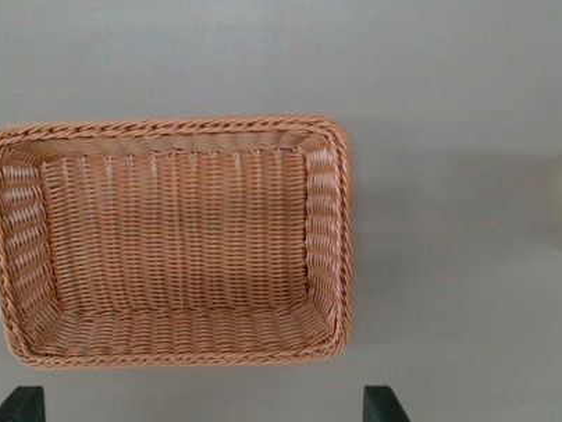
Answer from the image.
From where this photo was taken, how far away is the brown basket at (167, 243)? (in inches)
22.1
Sideways adjustment for the brown basket at (167, 243)? (in inches) Count right as positive.
-2.6
